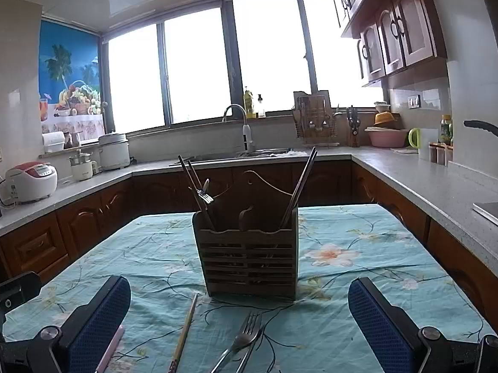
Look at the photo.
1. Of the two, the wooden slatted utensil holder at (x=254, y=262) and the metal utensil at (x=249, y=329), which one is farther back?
The wooden slatted utensil holder.
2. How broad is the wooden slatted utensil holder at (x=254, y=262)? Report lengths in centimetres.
Looks like 14.9 cm.
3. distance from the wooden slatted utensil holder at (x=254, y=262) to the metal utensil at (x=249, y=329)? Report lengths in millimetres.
My estimate is 98 mm.
